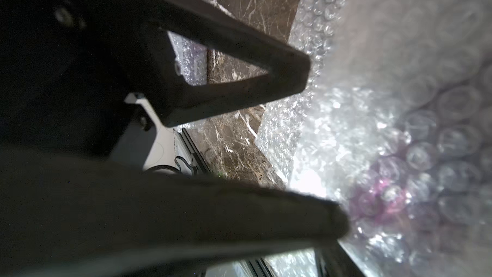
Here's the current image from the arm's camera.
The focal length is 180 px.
Which direction and how far sideways to align the fingertips with the bubble wrap at [409, 143] in inches?
right by 3.7
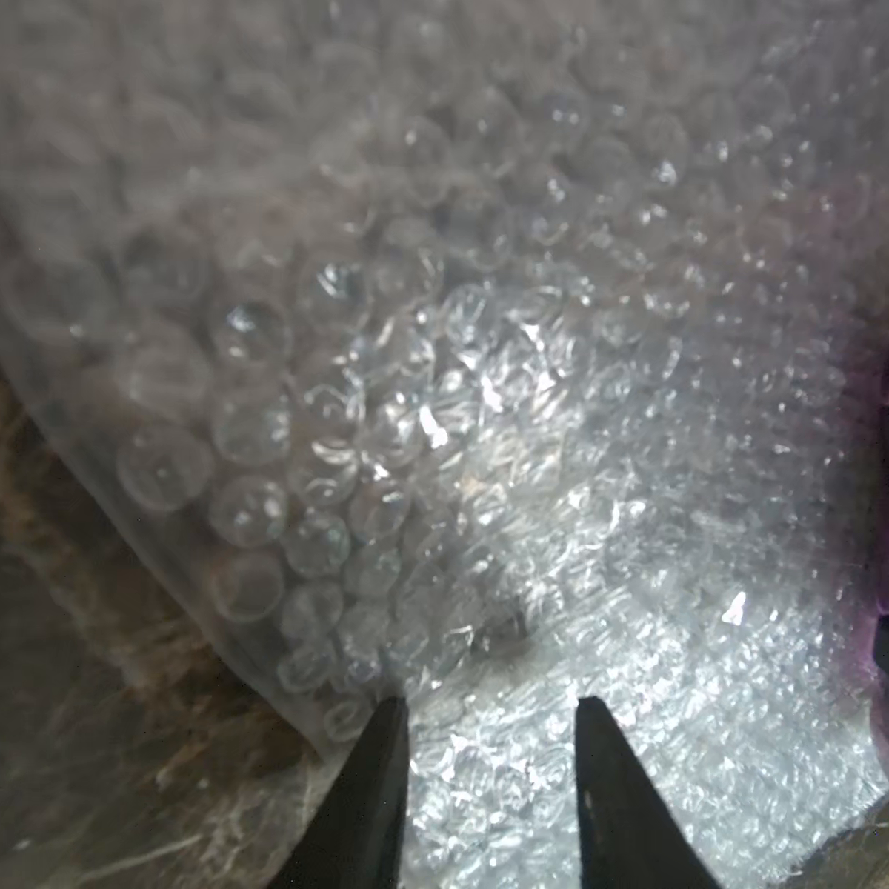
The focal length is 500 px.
Which direction and how far sideways to align the fingertips with the bubble wrap sheet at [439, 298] in inches?
left by 0.3
